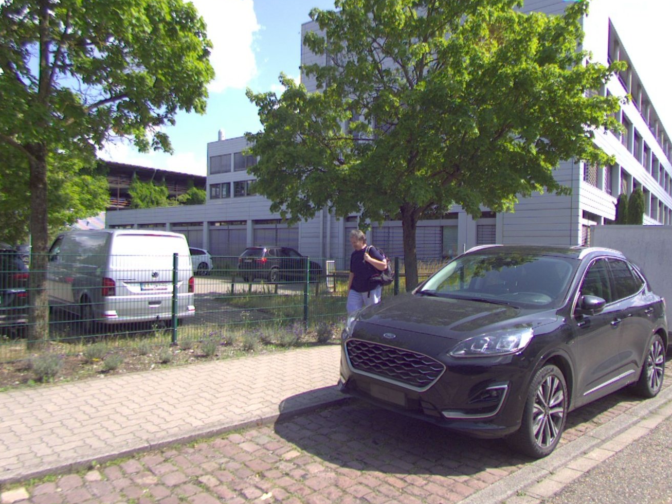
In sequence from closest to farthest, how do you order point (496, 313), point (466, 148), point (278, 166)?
point (496, 313), point (466, 148), point (278, 166)

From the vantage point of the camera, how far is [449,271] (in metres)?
5.77

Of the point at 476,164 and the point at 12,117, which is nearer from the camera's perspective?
the point at 12,117

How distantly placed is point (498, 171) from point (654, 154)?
3783cm

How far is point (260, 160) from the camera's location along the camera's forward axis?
1364 cm

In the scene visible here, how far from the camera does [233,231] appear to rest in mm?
36271

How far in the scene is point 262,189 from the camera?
541 inches

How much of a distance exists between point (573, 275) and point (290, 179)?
36.1ft

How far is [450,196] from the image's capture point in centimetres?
1068

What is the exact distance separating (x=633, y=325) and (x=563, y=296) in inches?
47.1

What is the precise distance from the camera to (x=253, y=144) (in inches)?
558

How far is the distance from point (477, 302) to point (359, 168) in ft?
22.7

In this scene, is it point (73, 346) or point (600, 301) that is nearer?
point (600, 301)

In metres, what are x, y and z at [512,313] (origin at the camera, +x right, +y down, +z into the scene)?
(1.42, 0.48, 4.20)

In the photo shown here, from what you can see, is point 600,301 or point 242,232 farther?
point 242,232

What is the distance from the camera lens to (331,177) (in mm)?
12916

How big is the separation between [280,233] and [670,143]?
44629mm

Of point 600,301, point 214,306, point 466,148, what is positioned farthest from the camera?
point 214,306

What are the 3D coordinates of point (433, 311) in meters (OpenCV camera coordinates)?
(0.81, 0.49, 4.33)

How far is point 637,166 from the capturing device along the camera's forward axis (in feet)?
113

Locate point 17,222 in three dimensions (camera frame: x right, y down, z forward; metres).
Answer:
(-14.02, -1.24, 21.84)

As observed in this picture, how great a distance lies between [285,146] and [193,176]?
64669 mm

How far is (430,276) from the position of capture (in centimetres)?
573
